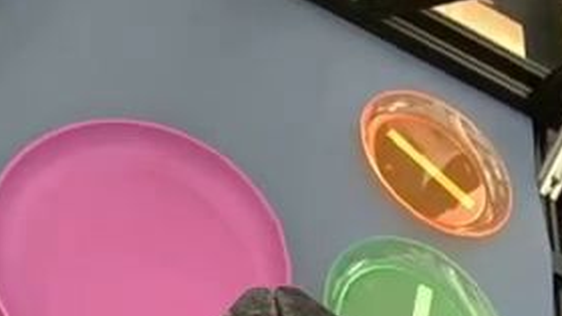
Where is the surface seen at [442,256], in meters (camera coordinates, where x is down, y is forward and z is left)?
(0.079, 0.527, -0.126)

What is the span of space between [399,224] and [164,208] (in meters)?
0.203

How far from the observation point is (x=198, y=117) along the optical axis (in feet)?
1.675

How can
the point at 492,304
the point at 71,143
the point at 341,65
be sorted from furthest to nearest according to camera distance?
the point at 341,65
the point at 492,304
the point at 71,143

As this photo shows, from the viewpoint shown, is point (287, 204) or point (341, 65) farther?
point (341, 65)

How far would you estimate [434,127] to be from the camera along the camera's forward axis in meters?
0.635

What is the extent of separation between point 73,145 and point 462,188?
13.75 inches

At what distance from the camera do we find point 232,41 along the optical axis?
0.584 meters

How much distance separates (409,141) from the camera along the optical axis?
0.609m

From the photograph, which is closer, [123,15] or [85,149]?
[85,149]

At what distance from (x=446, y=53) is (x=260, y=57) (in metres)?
0.218

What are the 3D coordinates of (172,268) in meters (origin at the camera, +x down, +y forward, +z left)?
(0.072, 0.414, 0.071)

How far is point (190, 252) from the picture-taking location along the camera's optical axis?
42.8 centimetres

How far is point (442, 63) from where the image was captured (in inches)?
27.64

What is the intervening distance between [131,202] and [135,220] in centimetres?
1.4

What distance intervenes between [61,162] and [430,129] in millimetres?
355

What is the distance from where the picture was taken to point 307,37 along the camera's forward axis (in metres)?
0.636

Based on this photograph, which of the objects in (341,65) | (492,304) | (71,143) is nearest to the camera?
(71,143)

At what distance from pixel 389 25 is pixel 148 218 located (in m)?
0.366

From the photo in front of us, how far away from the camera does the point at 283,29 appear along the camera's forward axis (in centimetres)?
62.5

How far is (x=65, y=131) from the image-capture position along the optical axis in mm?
418

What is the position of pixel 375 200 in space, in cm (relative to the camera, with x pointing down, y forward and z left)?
(3.5, 54.4, -7.6)

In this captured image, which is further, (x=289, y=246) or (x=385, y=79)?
(x=385, y=79)
